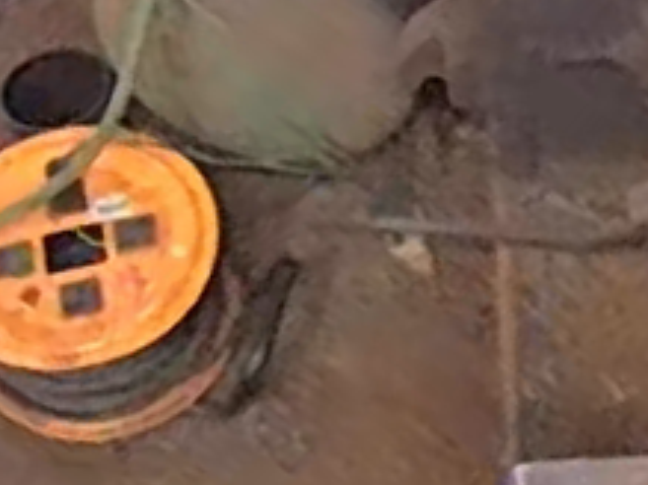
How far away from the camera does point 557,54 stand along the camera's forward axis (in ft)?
4.098

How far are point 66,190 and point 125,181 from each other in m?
0.055

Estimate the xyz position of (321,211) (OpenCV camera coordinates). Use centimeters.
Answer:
(-0.3, -3.3, 179.5)

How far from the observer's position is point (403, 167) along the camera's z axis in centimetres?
178.1

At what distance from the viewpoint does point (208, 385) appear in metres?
1.711

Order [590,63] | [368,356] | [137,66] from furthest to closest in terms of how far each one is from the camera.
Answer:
[368,356] > [137,66] > [590,63]

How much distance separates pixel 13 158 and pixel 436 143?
42.5 cm

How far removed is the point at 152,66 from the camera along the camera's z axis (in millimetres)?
1571

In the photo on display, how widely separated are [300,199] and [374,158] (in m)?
0.090

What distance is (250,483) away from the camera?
1.648m

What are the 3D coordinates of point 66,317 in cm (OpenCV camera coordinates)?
(-24.3, 7.2, 164.5)

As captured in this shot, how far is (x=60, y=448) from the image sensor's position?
169.8cm

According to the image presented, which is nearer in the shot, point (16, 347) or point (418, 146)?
point (16, 347)

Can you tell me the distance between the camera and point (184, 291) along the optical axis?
5.331 feet

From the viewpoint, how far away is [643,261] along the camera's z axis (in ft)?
4.290

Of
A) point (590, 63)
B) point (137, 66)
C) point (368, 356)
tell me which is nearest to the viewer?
point (590, 63)

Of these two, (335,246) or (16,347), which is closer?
(16,347)

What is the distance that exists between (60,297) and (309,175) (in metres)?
0.303

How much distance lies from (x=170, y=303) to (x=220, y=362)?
0.380 feet

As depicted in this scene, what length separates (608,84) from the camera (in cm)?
125.7

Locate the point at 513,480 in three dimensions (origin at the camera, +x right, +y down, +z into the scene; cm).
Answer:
(8.2, 10.3, 72.9)

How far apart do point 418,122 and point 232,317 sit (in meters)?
0.281
